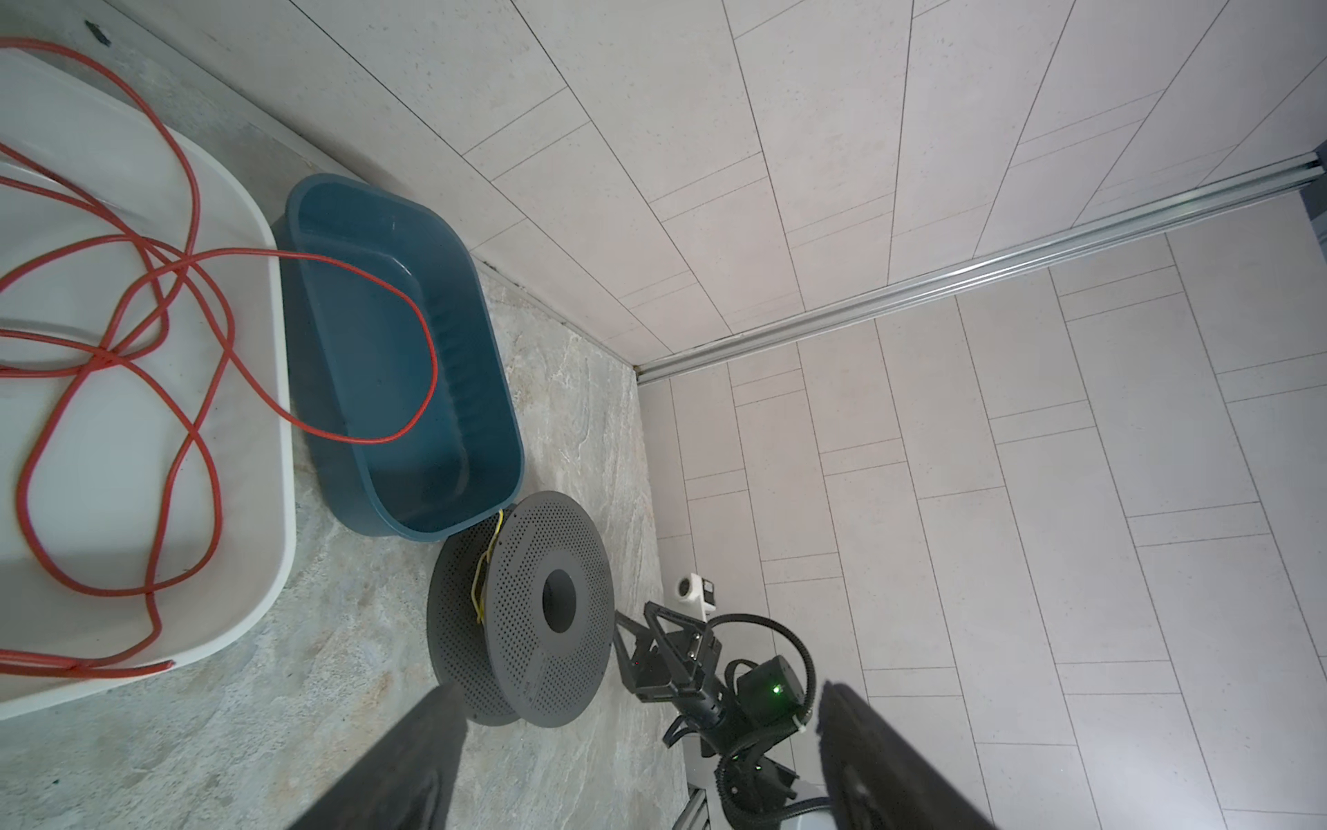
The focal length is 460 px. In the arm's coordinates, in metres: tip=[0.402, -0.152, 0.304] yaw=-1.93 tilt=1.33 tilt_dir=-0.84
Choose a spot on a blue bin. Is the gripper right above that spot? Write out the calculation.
Blue bin: pixel (417, 488)
Spot straight below the gripper: (51, 742)
Gap right in the image ≈ 0.138 m
Gap up in the image ≈ 0.179 m
Image right, in the arm's axes = (cos(yaw), sin(yaw)) = (cos(-1.93), sin(-1.93)) = (-0.352, -0.936)
Image up, in the arm's axes = (-sin(yaw), cos(yaw)) = (0.936, -0.352)
Move = gap right * image right + gap up * image up = 0.138 * (-0.352, -0.936) + 0.179 * (0.936, -0.352) = (0.119, -0.192) m
Goal = tip + move = (0.402, -0.152) + (0.119, -0.192) = (0.521, -0.344) m
Distance to move = sqrt(0.119^2 + (-0.192)^2) = 0.226 m
Lined up (within 0.02 m)? 0.226 >= 0.02, so no
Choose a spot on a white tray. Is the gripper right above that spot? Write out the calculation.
White tray: pixel (90, 136)
Spot straight below the gripper: (51, 742)
Gap right in the image ≈ -0.112 m, ignoring height (the point only appears right of the landing spot because of the viewpoint)
Gap up in the image ≈ 0.230 m
Image right, in the arm's axes = (cos(yaw), sin(yaw)) = (cos(-1.93), sin(-1.93)) = (-0.352, -0.936)
Image up, in the arm's axes = (-sin(yaw), cos(yaw)) = (0.936, -0.352)
Move = gap right * image right + gap up * image up = -0.112 * (-0.352, -0.936) + 0.230 * (0.936, -0.352) = (0.255, 0.024) m
Goal = tip + move = (0.402, -0.152) + (0.255, 0.024) = (0.657, -0.128) m
Distance to move = sqrt(0.255^2 + 0.024^2) = 0.256 m
Lined up (within 0.02 m)? 0.256 >= 0.02, so no
